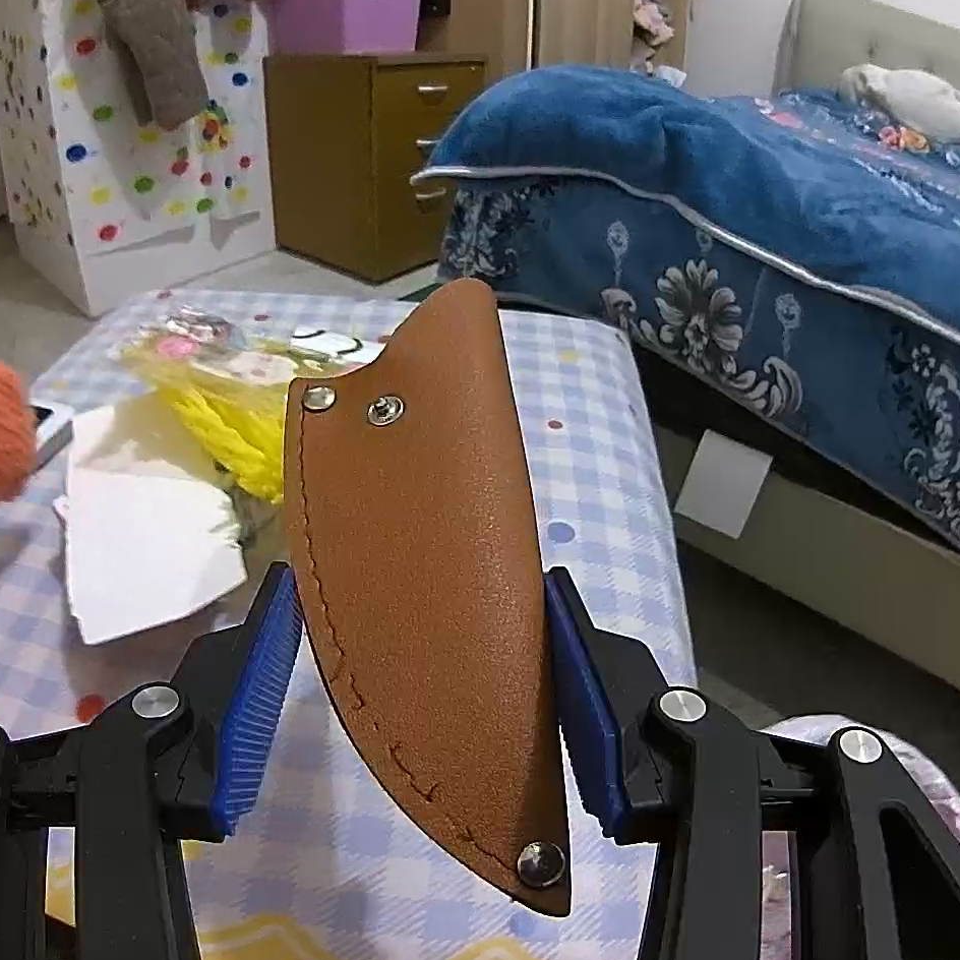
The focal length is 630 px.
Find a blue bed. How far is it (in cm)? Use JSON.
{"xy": [920, 246], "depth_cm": 38.2}
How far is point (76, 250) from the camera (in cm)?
136.8
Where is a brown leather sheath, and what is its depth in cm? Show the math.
Location: (422, 552)
Opposite edges: (308, 633), (544, 592)
Apparent size = √((544 - 308)² + (633 - 592)²) = 240 px
Real size ≈ 4.3 cm
Distance = focal length · real size / apparent size = 630 · 4.3 / 240 = 11.3 cm
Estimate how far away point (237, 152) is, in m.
1.569
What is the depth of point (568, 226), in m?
0.600
